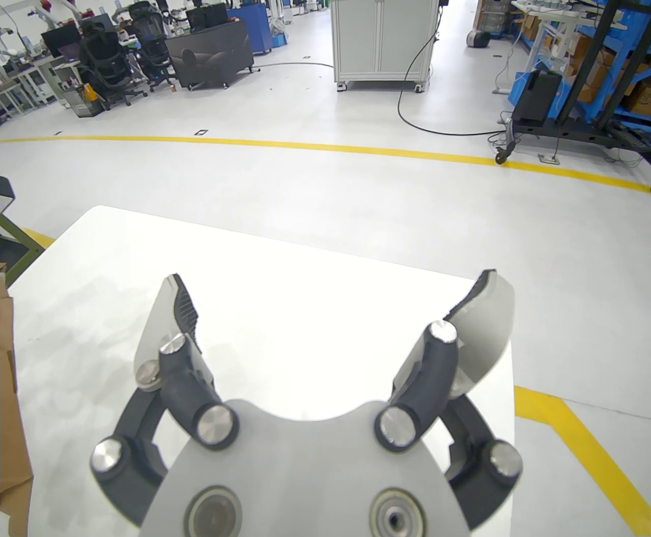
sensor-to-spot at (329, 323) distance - 0.4m.
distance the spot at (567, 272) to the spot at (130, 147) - 3.2m.
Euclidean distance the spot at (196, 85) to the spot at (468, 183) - 3.3m.
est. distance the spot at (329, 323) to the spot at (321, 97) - 2.7m.
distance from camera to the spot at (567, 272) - 1.0m.
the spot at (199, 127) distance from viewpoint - 2.2m.
